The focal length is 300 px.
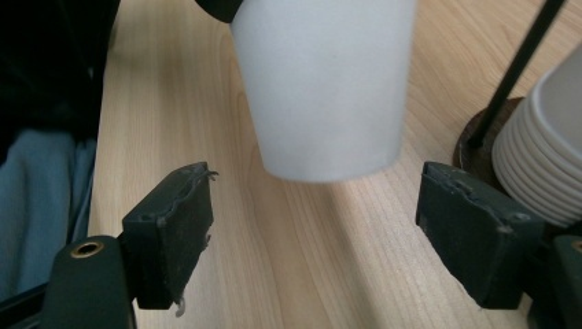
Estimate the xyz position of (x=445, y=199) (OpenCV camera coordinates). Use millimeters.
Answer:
(42, 10, 81)

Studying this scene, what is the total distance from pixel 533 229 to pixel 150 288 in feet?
0.274

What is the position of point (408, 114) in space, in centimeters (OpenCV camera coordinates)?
(8.5, -3.6, 21.3)

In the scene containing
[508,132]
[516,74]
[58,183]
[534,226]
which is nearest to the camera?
[534,226]

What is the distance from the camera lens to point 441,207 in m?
0.083

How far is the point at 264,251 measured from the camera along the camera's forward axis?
6.95 inches

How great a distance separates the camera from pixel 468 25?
0.253 m

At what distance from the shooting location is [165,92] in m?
0.267

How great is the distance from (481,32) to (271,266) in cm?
25.1

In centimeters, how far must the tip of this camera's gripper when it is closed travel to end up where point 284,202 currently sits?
8.2

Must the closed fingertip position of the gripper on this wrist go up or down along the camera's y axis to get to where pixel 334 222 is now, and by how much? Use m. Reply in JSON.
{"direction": "down", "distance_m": 0.029}

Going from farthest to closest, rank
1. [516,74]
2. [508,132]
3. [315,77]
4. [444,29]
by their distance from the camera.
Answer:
[444,29] → [508,132] → [516,74] → [315,77]

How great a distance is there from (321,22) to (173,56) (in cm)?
24.6

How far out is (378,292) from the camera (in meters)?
0.156

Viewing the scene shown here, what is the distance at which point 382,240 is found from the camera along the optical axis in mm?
169

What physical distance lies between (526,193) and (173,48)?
0.311 metres

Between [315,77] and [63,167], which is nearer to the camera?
[315,77]

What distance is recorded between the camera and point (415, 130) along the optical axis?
0.674 feet

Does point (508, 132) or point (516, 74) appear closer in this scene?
point (516, 74)

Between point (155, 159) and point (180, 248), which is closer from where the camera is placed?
point (180, 248)

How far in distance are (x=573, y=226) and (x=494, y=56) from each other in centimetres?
15.1

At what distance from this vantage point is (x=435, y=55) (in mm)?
241

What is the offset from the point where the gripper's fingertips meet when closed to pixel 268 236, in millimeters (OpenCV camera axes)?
(-22, 37, 68)

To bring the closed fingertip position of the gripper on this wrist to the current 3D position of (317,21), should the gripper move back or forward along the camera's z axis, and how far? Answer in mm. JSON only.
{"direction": "back", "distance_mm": 22}

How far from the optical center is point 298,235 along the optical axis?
0.179m

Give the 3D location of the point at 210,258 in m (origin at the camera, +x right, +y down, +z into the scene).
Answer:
(-0.048, 0.057, 0.179)

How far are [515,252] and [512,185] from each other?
117mm
